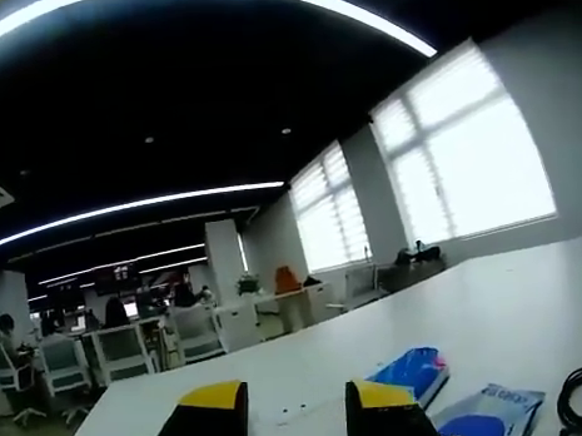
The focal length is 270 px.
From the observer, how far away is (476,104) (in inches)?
70.88

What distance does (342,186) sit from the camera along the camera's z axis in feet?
11.86

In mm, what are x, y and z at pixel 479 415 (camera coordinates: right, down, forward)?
(229, 226, 187)

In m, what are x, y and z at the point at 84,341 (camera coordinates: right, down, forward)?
(-2.279, 1.204, 1.977)

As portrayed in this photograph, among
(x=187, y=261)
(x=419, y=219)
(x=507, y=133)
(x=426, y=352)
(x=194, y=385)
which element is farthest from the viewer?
(x=187, y=261)

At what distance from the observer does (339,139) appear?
138.39 inches

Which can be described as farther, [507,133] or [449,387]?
[507,133]

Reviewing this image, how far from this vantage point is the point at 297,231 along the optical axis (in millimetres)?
4682

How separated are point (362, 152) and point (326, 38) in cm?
154.7

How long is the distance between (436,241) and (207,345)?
98.00 inches

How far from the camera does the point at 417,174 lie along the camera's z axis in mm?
2525

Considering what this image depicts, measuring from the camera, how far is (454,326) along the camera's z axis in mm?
566

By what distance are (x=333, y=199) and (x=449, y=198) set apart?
72.46 inches

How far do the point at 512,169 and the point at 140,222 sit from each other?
197.17 inches

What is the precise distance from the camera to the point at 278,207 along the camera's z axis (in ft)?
16.78

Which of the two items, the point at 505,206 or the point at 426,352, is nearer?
the point at 426,352

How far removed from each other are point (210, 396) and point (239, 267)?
187.71 inches

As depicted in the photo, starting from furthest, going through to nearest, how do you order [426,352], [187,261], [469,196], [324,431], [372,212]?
[187,261] > [372,212] > [469,196] > [426,352] > [324,431]

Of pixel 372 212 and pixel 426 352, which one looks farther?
pixel 372 212

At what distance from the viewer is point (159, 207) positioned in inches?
164.20

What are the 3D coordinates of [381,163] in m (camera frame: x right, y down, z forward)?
(1.031, -0.656, 2.916)

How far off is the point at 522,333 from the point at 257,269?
4.98 m

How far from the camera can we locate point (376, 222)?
3071mm
